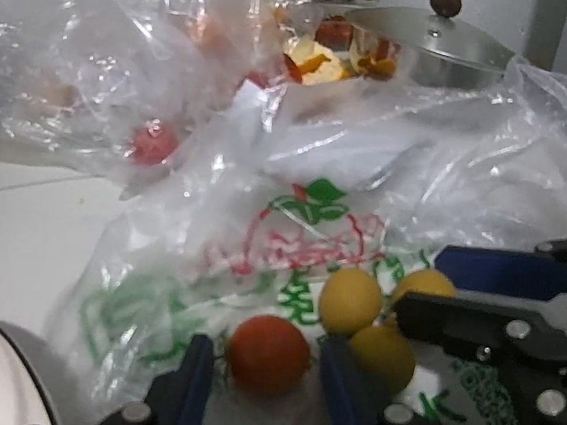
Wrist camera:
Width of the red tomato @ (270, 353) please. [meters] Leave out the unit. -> 0.028
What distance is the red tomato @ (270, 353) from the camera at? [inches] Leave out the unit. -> 4.3
